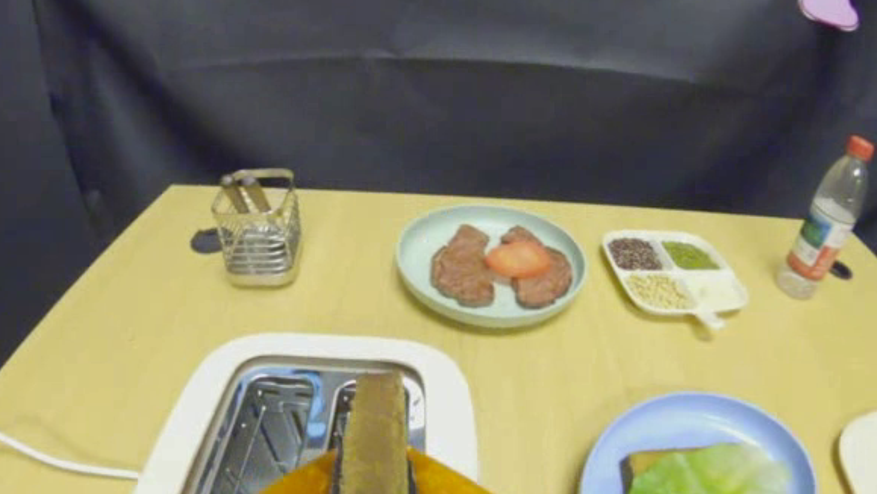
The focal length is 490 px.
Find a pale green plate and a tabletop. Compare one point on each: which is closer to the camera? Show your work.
Pale green plate: at (423, 268), depth ≈ 52.4 cm
Tabletop: at (532, 367), depth ≈ 40.6 cm
Comparison: 40.6 < 52.4
Answer: tabletop
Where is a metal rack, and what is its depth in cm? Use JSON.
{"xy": [256, 229], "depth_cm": 46.1}
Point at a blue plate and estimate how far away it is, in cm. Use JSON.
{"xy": [699, 428], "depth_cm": 31.2}
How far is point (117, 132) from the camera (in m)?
0.73
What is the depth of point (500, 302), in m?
0.48
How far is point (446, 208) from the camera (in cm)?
60.5
